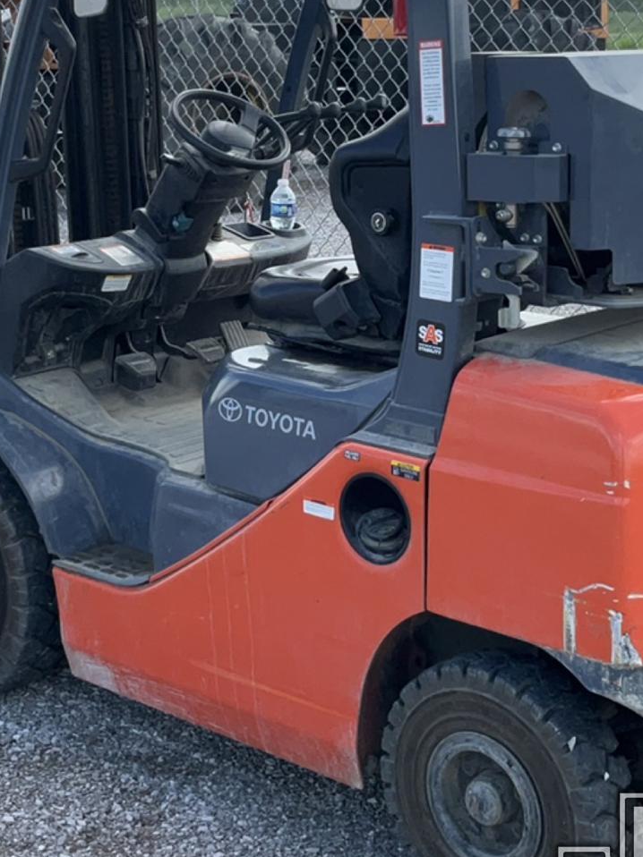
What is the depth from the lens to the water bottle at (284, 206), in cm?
485.0
